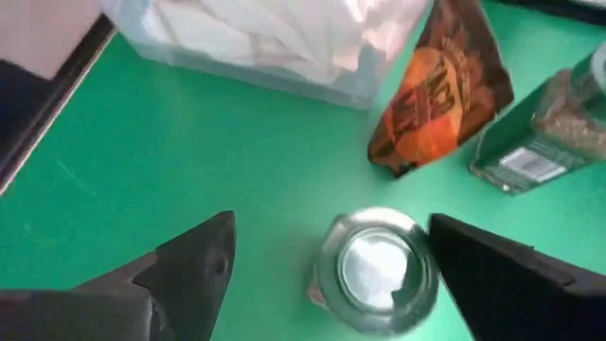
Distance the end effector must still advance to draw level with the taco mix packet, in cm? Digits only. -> 7.4
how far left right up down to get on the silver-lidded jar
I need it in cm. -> right: 1.3, down: 1.1
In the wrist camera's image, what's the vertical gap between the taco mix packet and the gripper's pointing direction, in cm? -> up: 3.9
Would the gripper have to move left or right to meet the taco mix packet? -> right
